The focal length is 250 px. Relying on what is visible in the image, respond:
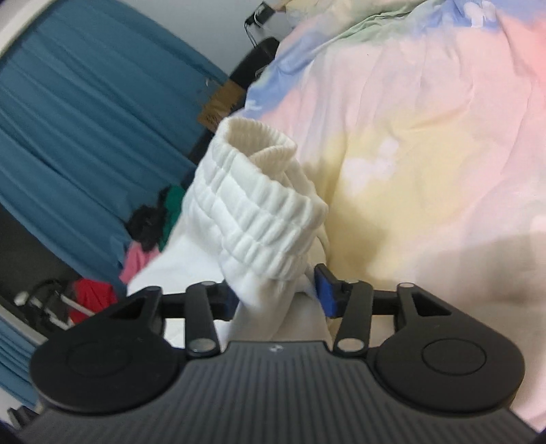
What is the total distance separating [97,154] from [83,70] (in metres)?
0.631

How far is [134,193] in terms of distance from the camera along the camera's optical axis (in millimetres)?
1422

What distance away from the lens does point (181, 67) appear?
1480 millimetres

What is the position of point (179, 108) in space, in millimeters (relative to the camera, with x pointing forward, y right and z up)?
(1506, -649, 694)

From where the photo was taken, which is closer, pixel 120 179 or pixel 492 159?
pixel 492 159

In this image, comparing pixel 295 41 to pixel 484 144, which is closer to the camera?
pixel 484 144

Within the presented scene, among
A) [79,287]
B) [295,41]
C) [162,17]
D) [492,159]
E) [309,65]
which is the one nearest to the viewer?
[492,159]

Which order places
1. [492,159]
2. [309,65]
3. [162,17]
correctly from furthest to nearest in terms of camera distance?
1. [162,17]
2. [309,65]
3. [492,159]

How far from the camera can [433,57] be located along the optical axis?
204 mm

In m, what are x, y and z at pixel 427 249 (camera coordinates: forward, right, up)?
(0.140, 0.096, -0.023)

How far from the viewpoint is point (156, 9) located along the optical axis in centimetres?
116.4

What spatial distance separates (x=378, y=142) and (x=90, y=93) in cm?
176.1

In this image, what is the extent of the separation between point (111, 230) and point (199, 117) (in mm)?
877

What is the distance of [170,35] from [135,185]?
1.100 m

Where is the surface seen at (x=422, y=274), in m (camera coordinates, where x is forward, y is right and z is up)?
(0.135, 0.090, -0.038)

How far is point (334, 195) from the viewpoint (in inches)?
9.21

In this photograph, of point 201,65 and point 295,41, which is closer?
point 295,41

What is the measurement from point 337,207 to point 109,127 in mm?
1635

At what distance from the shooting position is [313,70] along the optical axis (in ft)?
1.400

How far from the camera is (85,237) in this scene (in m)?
1.232

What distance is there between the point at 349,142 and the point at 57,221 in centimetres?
167.2

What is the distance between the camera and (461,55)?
17.0cm

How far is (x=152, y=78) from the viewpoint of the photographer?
139.2 centimetres
